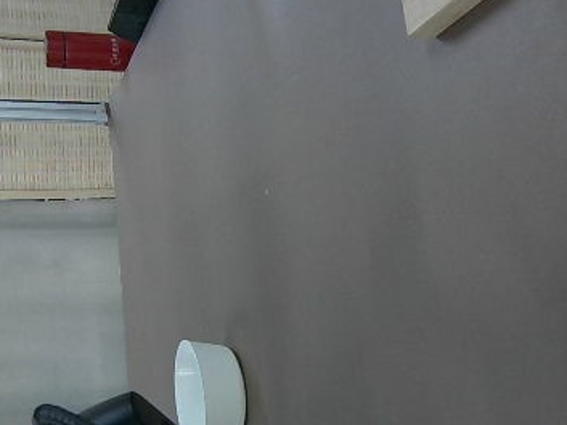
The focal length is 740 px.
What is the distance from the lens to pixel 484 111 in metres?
0.365

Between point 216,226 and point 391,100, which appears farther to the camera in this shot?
point 216,226

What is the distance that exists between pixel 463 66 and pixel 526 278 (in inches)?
4.54

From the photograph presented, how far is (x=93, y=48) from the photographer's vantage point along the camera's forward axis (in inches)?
51.82

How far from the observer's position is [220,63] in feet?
2.542

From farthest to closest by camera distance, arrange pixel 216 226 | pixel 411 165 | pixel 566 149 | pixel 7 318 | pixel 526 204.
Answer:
pixel 7 318
pixel 216 226
pixel 411 165
pixel 526 204
pixel 566 149

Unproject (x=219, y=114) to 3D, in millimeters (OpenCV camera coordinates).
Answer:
(-66, -102, 782)

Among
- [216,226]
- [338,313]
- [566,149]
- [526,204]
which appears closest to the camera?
[566,149]

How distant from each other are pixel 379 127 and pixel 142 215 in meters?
0.784

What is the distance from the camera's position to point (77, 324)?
1.982 metres

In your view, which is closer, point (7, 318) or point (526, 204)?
point (526, 204)

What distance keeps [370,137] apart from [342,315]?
130mm

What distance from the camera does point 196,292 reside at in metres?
0.900

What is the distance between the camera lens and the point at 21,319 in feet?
6.347

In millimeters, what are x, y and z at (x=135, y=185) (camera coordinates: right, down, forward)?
(-242, -45, 1241)

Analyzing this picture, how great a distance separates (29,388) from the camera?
75.27 inches

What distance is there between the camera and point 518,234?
0.344 m

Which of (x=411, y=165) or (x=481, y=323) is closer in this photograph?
(x=481, y=323)

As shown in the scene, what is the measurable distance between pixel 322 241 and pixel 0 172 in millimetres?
1614

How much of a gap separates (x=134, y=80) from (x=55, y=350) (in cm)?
99.1

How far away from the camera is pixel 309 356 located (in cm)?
58.4

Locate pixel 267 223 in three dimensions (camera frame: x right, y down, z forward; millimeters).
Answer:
(-14, 10, 659)

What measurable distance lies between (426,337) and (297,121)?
232 mm
